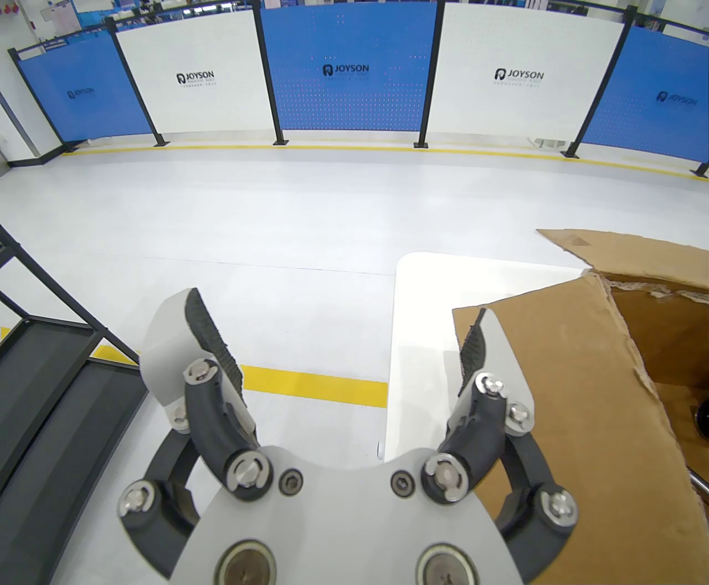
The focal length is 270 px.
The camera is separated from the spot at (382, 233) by 1690 millimeters.
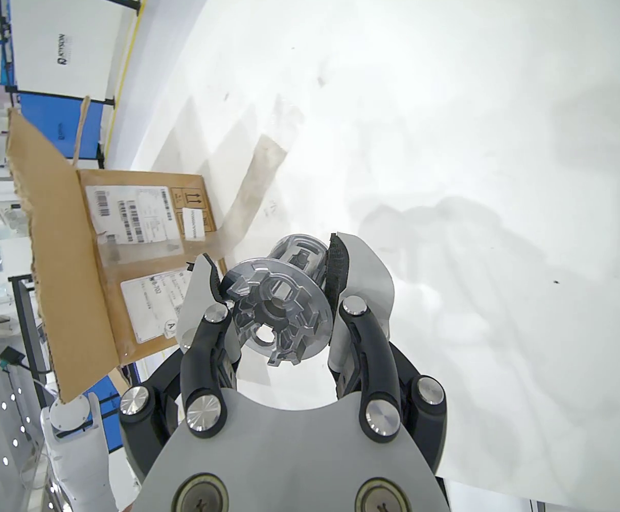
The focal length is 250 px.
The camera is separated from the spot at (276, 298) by 111 millimeters.
